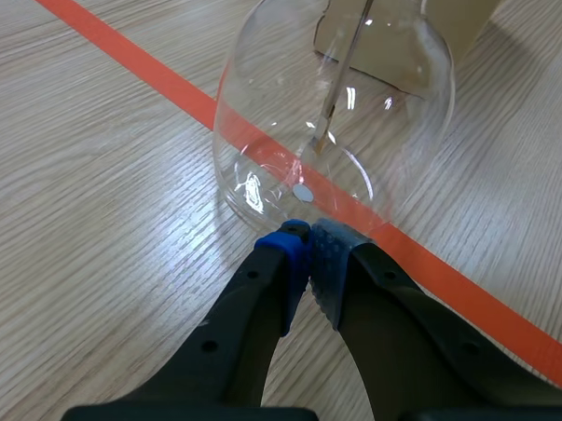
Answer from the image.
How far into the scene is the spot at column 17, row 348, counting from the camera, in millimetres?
Around 132 mm.
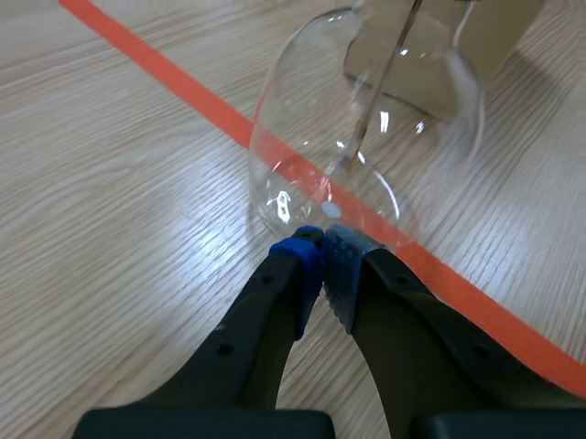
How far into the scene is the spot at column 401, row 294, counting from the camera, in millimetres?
Around 84 mm.
